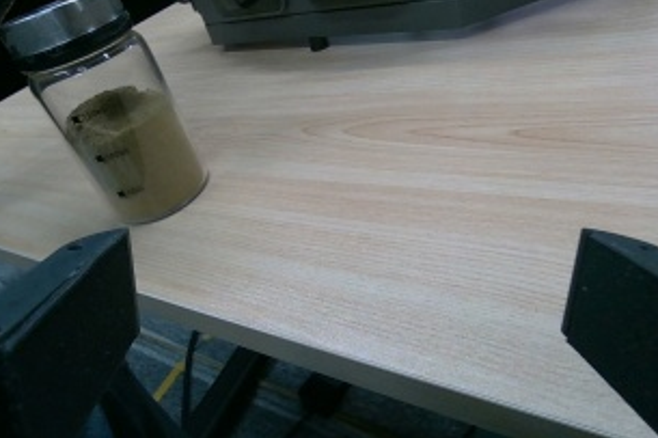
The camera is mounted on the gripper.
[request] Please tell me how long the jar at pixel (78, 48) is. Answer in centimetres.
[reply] 9.2 centimetres
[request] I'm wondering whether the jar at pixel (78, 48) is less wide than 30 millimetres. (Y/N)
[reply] N
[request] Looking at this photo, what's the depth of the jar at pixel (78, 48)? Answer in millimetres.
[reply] 172 millimetres
